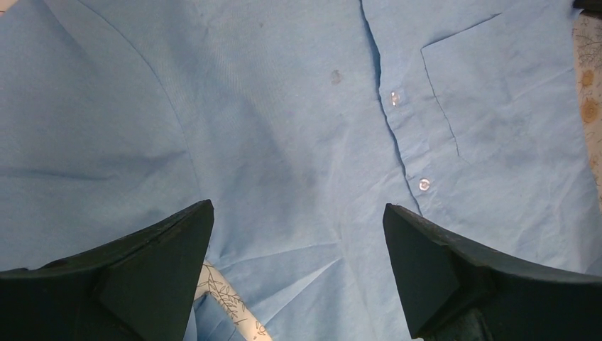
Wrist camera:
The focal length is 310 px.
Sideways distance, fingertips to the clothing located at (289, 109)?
0.009 meters left
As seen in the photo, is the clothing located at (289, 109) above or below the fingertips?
Above
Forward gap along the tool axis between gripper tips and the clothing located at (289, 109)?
About 0.114 meters
